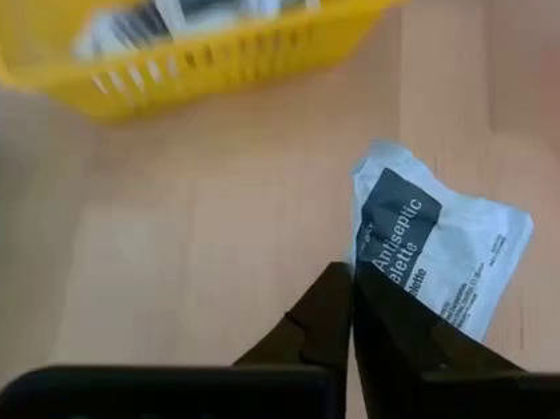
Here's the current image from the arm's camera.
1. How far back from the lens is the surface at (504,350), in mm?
Close to 184mm.
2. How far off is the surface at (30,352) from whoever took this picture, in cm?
About 17.7cm.
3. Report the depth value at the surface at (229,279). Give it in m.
0.187m.
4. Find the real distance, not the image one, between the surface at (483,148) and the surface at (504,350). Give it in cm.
Just about 9.6cm.
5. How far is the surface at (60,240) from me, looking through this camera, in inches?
Looks like 7.4in.
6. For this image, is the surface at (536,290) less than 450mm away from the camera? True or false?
True
